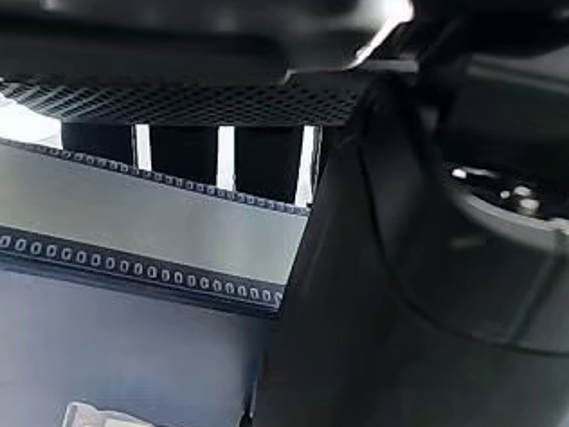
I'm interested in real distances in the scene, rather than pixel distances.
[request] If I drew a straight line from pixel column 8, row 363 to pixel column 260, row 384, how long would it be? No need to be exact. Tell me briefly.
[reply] Best guess: 56 millimeters.
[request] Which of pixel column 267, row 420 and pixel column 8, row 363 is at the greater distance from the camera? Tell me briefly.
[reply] Pixel column 8, row 363 is more distant.
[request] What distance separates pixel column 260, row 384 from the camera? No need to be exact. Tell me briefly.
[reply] 84 millimeters or so.
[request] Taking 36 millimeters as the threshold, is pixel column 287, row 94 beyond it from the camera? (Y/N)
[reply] Y.
